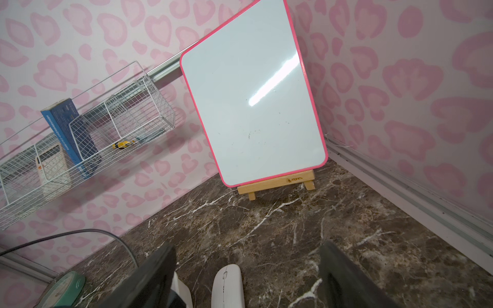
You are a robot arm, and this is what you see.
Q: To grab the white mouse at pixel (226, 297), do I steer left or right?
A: Left
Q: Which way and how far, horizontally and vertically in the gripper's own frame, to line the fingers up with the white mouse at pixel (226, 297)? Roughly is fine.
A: Left 3 centimeters, down 25 centimeters
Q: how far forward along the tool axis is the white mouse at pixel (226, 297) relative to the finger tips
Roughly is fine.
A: 10 centimeters
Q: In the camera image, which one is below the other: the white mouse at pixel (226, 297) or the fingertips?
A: The white mouse at pixel (226, 297)
